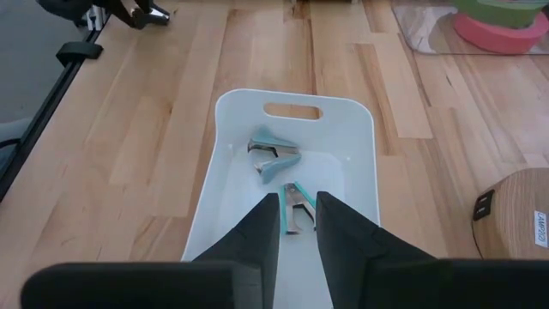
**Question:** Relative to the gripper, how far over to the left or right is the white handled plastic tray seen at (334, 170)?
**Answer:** 0.056 meters right

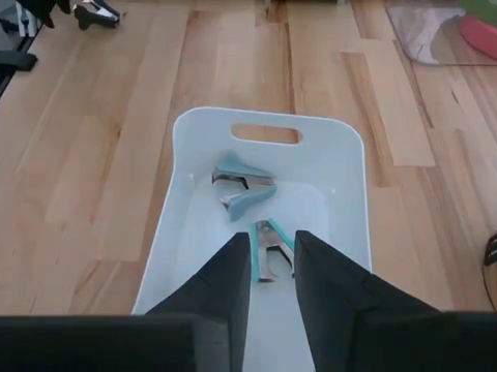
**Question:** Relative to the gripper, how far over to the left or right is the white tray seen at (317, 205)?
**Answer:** 0.056 meters right

